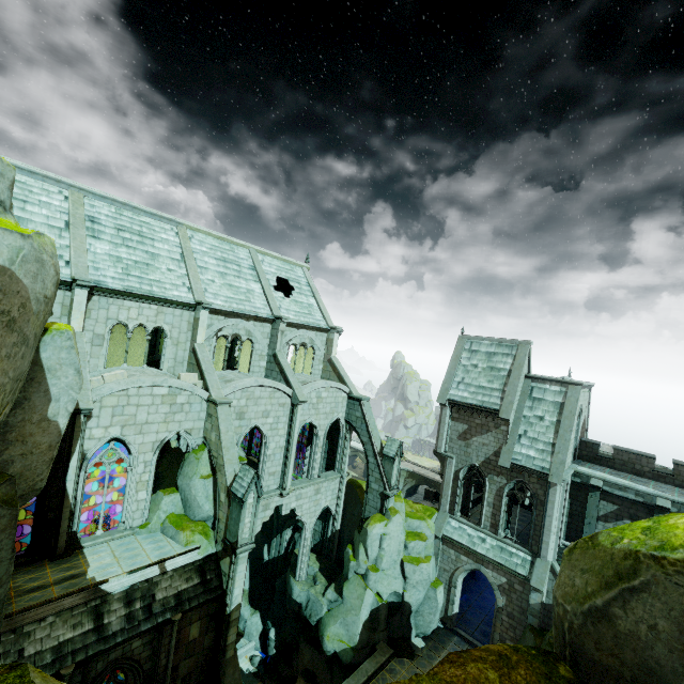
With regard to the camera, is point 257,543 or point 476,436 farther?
point 257,543

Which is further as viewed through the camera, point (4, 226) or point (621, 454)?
point (621, 454)

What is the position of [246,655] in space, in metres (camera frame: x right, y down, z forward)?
(-7.98, 26.17, 28.53)

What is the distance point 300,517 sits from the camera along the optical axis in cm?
2430

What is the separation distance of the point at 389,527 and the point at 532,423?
1229 cm

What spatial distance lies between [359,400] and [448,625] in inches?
684

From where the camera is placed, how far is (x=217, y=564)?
1623 centimetres

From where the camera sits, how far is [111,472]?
28.6 m

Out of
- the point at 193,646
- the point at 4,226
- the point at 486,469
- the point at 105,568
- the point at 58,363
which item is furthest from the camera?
the point at 486,469

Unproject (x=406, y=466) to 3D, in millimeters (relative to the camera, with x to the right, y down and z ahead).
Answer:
(11001, 21184, 58188)

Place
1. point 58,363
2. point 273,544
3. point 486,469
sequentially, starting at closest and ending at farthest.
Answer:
point 58,363, point 486,469, point 273,544

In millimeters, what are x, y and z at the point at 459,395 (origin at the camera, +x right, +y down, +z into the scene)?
(9047, 4172, 26438)

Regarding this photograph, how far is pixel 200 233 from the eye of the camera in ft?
82.9

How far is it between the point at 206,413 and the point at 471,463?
19.2 m

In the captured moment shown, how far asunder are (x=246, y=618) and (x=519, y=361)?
31.6 m

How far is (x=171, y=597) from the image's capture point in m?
14.4

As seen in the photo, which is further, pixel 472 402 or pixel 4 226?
pixel 472 402

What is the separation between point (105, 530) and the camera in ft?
52.0

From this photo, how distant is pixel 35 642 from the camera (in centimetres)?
1141

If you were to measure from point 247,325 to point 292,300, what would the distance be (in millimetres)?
5652

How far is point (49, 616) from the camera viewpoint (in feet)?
39.1

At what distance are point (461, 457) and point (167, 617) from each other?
20.5m

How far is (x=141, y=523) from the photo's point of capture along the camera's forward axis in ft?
54.6
